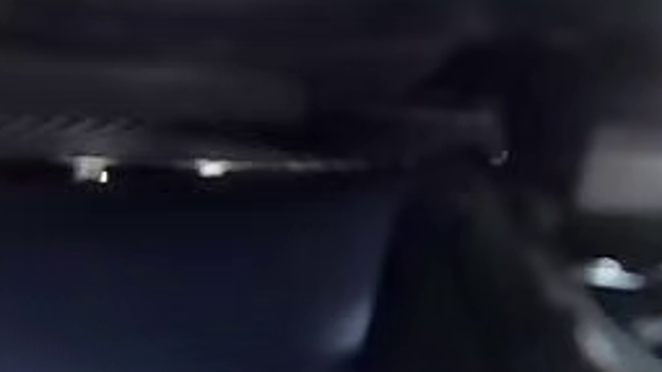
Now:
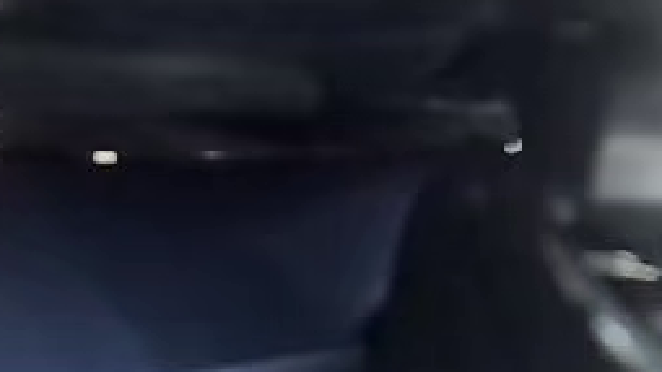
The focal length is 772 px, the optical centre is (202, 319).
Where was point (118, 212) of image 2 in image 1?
moved
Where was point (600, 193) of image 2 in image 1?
moved
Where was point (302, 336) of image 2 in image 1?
moved
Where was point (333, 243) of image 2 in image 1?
moved
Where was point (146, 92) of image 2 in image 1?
on the gripper
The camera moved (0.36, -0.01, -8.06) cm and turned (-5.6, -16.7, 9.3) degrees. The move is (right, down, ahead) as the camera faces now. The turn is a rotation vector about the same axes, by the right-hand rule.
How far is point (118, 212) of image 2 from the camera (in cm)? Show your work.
Match in image 1: it moved, so can't triangulate
Estimated depth ~ 7.9 cm
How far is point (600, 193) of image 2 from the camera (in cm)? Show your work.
Match in image 1: it moved, so can't triangulate
Estimated depth ~ 4.9 cm
